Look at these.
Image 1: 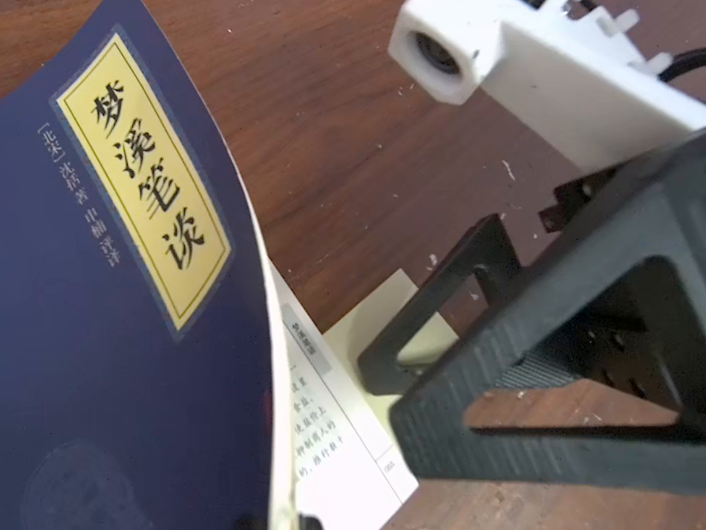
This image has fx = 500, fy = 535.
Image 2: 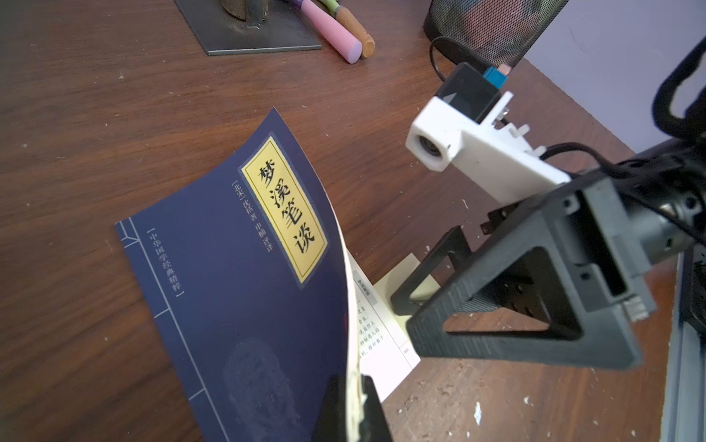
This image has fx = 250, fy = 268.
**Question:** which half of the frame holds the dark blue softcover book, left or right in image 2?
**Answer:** left

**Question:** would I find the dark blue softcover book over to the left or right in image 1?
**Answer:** left

